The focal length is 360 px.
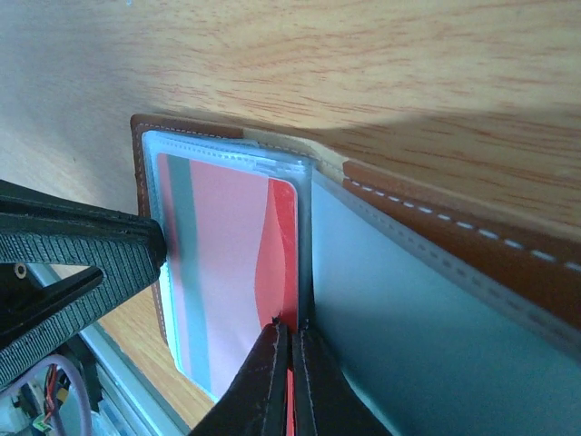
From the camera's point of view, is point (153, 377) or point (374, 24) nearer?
point (374, 24)

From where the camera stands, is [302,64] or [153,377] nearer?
[302,64]

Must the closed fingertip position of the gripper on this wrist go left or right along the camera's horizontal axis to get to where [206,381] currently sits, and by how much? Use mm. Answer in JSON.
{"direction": "left", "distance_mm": 32}

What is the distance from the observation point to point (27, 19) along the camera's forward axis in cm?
19.2

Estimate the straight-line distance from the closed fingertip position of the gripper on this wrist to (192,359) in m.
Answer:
0.059

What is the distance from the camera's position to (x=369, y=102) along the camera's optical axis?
0.233 ft

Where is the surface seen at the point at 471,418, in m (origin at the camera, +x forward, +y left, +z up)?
(0.065, -0.034, -0.038)

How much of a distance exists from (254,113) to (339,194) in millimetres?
34

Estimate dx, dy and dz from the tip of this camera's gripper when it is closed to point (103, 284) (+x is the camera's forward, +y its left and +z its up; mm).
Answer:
(9, 55, 13)

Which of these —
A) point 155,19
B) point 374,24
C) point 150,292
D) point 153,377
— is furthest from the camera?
point 153,377

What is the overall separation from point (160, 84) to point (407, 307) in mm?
105

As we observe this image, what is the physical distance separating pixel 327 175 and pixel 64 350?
32.9 centimetres

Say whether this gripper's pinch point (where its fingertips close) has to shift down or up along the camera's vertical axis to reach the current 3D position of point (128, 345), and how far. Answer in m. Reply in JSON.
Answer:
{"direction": "down", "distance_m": 0.050}

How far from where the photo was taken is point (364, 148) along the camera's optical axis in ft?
0.245

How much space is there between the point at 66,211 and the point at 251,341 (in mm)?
72

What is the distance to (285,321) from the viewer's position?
0.090m

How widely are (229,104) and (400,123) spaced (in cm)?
5.1

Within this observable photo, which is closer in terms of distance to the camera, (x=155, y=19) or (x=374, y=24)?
(x=374, y=24)

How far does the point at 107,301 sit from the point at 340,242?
75 mm

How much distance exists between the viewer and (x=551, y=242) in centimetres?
5.6

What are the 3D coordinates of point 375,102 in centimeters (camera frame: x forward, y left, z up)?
(7.0, -1.7, 2.2)

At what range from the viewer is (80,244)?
0.098 m

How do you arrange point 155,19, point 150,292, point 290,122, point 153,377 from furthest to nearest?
point 153,377 → point 150,292 → point 155,19 → point 290,122

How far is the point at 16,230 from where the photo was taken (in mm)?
91

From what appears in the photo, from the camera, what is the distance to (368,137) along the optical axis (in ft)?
0.241

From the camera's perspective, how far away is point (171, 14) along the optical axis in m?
0.107

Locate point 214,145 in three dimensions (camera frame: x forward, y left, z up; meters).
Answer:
(0.095, 0.019, 0.019)
